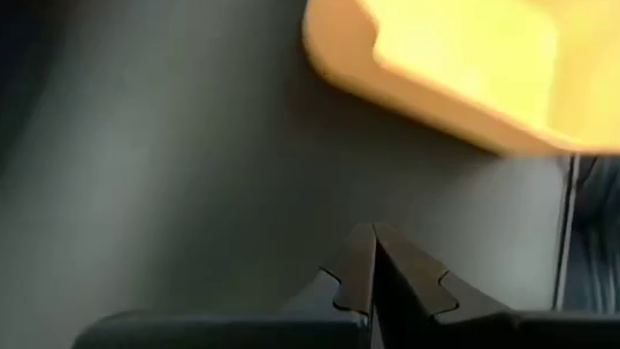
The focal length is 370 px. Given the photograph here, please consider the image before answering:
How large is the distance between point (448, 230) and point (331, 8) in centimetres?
20.2

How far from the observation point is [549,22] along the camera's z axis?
35.4 cm

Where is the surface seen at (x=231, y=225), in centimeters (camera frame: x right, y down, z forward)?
(-5.4, 3.5, 26.4)

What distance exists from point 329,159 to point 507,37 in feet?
0.72

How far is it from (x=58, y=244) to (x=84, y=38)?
0.429 feet

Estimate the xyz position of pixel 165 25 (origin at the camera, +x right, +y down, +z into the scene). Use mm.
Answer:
(-99, -102, 263)

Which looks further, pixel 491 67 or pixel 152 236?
pixel 491 67

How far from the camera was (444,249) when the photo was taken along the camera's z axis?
312 millimetres

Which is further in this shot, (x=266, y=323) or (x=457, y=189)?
(x=457, y=189)

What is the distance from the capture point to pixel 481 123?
270 mm

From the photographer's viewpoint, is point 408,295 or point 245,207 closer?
point 408,295

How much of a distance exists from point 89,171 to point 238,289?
123 mm

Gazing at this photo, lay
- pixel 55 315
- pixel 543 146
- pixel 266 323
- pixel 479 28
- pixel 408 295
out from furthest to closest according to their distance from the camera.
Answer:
pixel 479 28, pixel 543 146, pixel 55 315, pixel 408 295, pixel 266 323

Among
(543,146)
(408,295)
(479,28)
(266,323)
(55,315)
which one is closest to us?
(266,323)

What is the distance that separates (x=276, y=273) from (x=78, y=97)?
17.3 cm

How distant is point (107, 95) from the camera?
0.25m

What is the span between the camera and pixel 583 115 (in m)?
0.30

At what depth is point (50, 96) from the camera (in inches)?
9.47

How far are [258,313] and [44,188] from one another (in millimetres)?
156

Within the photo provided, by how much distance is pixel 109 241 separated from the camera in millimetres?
243

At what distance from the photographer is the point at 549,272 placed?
34.2cm

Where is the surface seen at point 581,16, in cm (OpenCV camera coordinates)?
(25.4, -14.8, 32.9)

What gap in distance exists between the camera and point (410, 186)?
0.31 m
